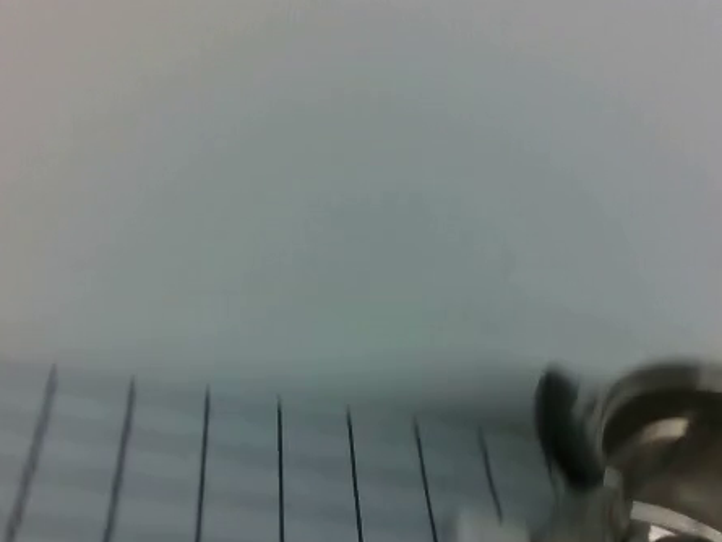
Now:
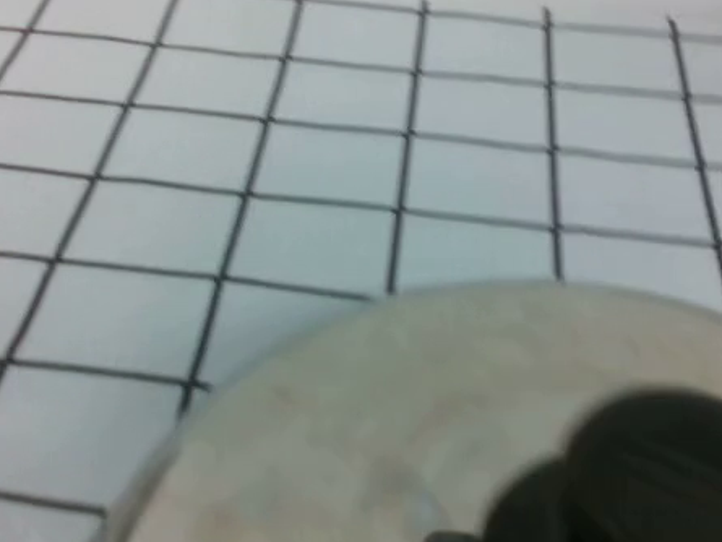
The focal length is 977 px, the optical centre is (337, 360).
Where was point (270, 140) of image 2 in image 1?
[124, 482]
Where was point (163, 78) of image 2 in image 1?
[48, 430]
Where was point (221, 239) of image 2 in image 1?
out of view
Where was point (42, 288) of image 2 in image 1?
out of view
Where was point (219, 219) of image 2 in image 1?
out of view
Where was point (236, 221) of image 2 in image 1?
out of view
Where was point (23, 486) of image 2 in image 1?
out of view
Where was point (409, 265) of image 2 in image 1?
out of view
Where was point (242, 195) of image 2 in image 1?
[110, 527]
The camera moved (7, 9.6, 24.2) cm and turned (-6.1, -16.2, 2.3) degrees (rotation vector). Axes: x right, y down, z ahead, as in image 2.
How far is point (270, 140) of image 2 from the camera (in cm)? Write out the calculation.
Match in image 1: (124, 482)
Lens distortion: small
Corrected for the turn = (124, 482) rotated by (6.1, 16.2, -2.3) degrees = (407, 378)
Disparity in y = 378 - 140 = 238 px
Pixels from centre = 378 - 360 = 18 px
Depth = (focal length * move down - pixels from centre * move ahead) / disparity = (977 * 9.6 - 18 * 24.2) / 238 = (9379.2 - 435.6) / 238 = 8943.6 / 238 = 37.6 cm
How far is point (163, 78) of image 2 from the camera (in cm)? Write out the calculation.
Match in image 1: (48, 430)
Lens distortion: small
Corrected for the turn = (48, 430) rotated by (6.1, 16.2, -2.3) degrees = (334, 330)
Disparity in y = 330 - 78 = 252 px
Pixels from centre = 330 - 360 = -30 px
Depth = (focal length * move down - pixels from centre * move ahead) / disparity = (977 * 9.6 - (-30) * 24.2) / 252 = (9379.2 - (-726)) / 252 = 10105.2 / 252 = 40.1 cm
